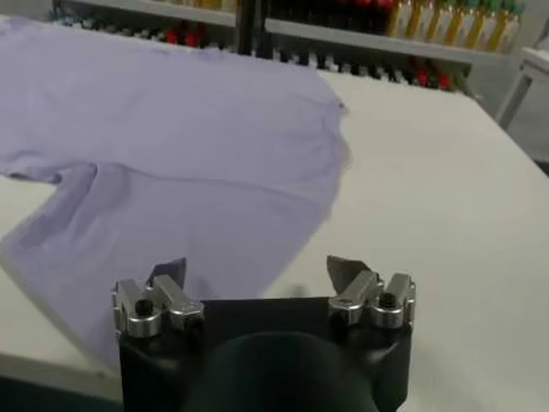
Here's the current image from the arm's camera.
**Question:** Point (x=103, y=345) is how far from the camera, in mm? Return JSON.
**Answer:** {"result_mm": 196}

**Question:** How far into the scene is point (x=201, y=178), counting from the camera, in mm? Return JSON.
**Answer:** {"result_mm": 336}

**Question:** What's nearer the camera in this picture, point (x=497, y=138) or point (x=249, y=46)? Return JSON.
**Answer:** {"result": "point (x=497, y=138)"}

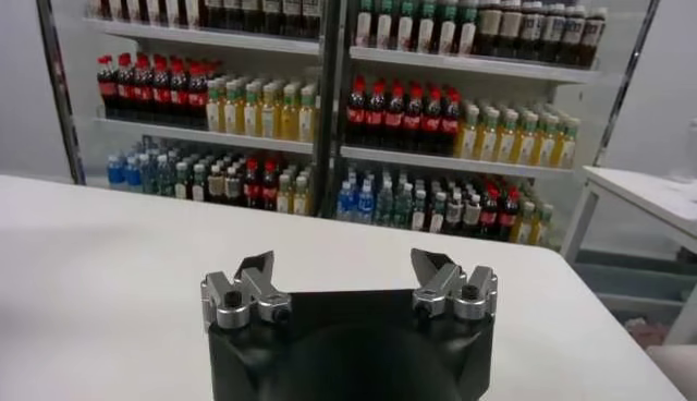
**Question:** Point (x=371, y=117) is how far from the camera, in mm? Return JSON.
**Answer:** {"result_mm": 1359}

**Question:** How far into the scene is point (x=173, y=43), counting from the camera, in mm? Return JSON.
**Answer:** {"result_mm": 1568}

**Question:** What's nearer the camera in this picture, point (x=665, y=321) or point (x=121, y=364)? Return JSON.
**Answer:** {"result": "point (x=121, y=364)"}

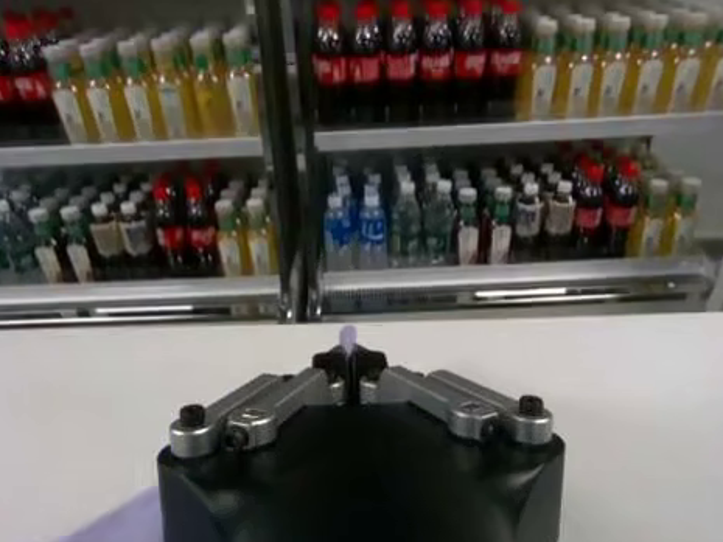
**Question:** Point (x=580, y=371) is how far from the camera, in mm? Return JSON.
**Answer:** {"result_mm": 308}

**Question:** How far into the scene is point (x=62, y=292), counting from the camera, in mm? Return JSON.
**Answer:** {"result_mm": 1189}

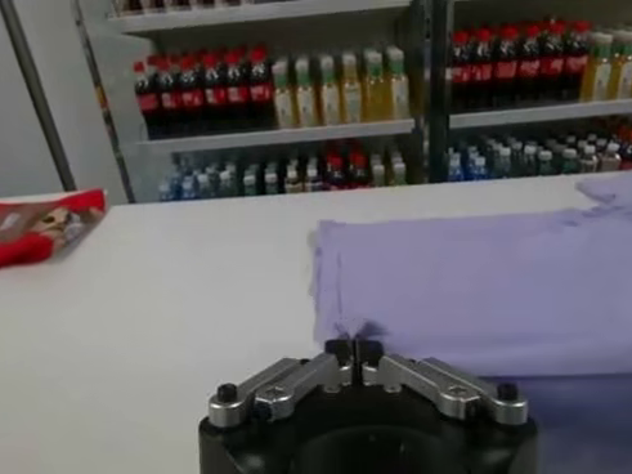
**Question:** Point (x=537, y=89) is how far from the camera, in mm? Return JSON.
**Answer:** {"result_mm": 1315}

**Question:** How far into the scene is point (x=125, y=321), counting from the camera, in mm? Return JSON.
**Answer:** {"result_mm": 393}

